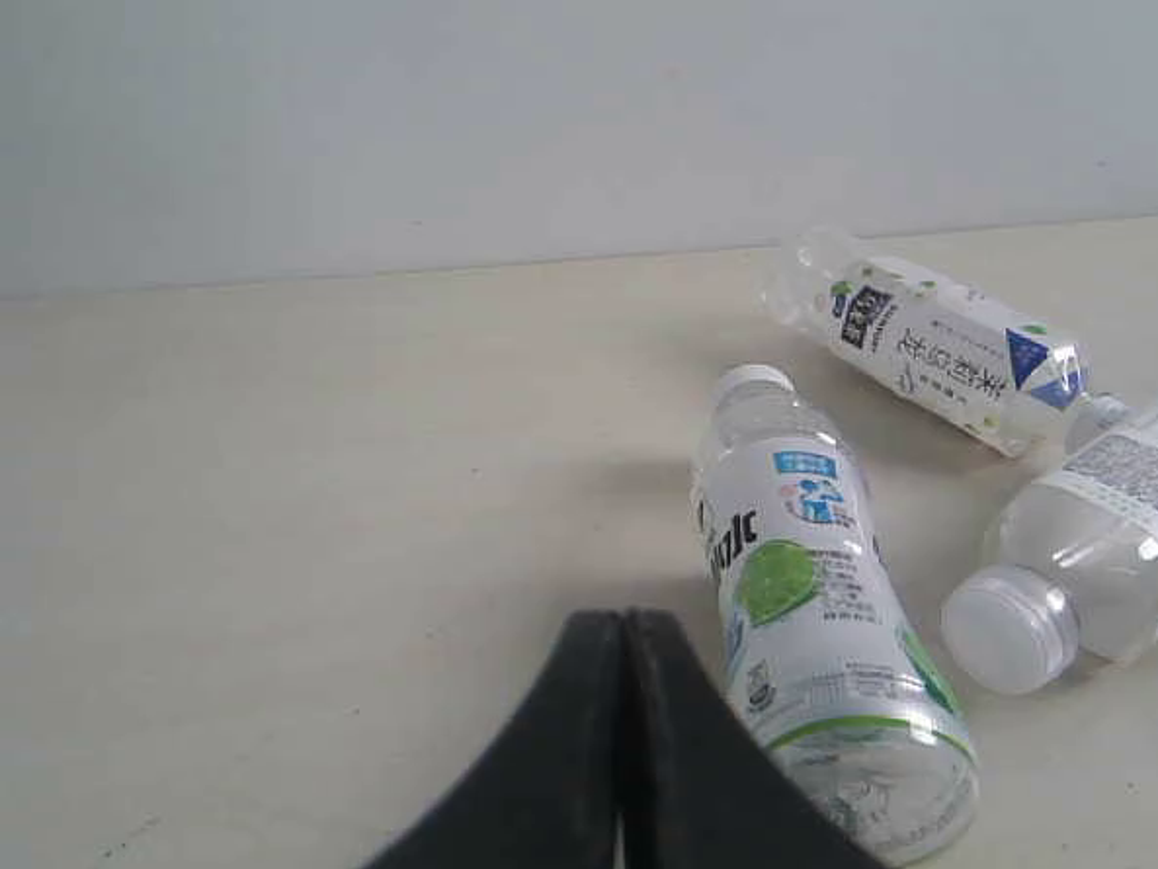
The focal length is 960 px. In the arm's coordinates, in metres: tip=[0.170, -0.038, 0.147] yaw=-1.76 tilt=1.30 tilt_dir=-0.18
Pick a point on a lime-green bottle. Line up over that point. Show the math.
Lime-green bottle: pixel (830, 625)
Where the gripper would land: below the picture
Gap right in the picture ~ 0.057 m
Gap up in the picture ~ 0.116 m
Picture right, in the arm's axes = (cos(yaw), sin(yaw)) = (cos(-1.76), sin(-1.76)) = (-0.188, -0.982)
Picture up, in the arm's axes = (-sin(yaw), cos(yaw)) = (0.982, -0.188)
Move = gap right * picture right + gap up * picture up = 0.057 * (-0.188, -0.982) + 0.116 * (0.982, -0.188) = (0.103, -0.078) m
Goal = tip + move = (0.170, -0.038) + (0.103, -0.078) = (0.273, -0.116) m
Length of the move = sqrt(0.103**2 + (-0.078)**2) = 0.129 m
Already lined up (within 0.02 m)? 0.129 >= 0.02, so no
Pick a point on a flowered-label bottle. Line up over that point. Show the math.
Flowered-label bottle: pixel (1123, 537)
Where the gripper would land: below the picture
Gap right in the picture ~ 0.166 m
Gap up in the picture ~ 0.166 m
Picture right, in the arm's axes = (cos(yaw), sin(yaw)) = (cos(-1.76), sin(-1.76)) = (-0.188, -0.982)
Picture up, in the arm's axes = (-sin(yaw), cos(yaw)) = (0.982, -0.188)
Move = gap right * picture right + gap up * picture up = 0.166 * (-0.188, -0.982) + 0.166 * (0.982, -0.188) = (0.132, -0.194) m
Goal = tip + move = (0.170, -0.038) + (0.132, -0.194) = (0.302, -0.232) m
Length of the move = sqrt(0.132**2 + (-0.194)**2) = 0.235 m
Already lined up (within 0.02 m)? 0.235 >= 0.02, so no
